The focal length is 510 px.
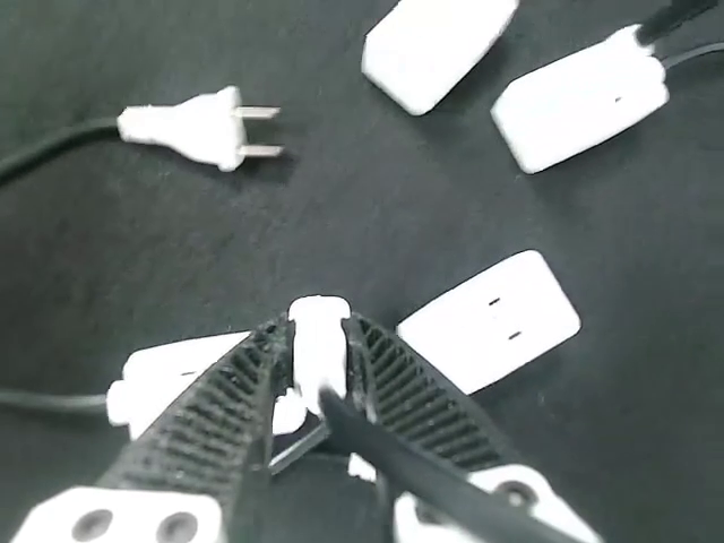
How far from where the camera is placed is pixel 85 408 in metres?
0.161

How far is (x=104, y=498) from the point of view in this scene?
7.5 centimetres

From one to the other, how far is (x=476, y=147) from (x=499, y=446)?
0.122 meters

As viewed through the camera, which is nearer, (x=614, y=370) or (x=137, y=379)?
(x=137, y=379)

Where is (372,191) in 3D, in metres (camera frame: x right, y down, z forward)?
(0.006, -0.025, 0.178)

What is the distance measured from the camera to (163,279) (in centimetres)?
16.9

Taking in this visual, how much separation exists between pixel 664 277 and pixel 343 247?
0.372 ft

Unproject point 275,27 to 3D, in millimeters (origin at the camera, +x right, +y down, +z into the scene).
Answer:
(-29, -84, 184)

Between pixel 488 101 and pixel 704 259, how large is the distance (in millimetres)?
95

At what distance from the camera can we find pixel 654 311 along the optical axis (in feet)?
0.588

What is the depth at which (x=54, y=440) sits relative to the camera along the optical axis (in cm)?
15.9

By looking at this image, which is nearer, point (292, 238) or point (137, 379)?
point (137, 379)

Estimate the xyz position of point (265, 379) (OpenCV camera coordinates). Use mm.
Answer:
(-18, 24, 106)

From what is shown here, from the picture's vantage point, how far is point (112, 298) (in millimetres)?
167

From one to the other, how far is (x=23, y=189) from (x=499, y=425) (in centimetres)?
17.5

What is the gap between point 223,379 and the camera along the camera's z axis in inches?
4.05

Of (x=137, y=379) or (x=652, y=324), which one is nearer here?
(x=137, y=379)

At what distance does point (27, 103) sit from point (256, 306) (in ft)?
0.340

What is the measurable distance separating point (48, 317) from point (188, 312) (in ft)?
0.143

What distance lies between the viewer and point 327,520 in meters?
0.162

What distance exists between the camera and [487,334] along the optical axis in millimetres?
154
